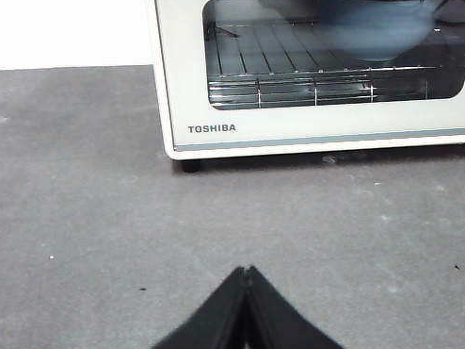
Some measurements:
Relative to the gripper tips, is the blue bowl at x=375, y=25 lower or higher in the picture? higher
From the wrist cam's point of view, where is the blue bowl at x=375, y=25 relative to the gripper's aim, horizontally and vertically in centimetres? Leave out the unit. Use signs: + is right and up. (9.8, 7.6)
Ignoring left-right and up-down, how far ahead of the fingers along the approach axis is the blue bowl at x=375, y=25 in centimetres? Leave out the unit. 24.8
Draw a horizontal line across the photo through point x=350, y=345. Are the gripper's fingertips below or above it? above
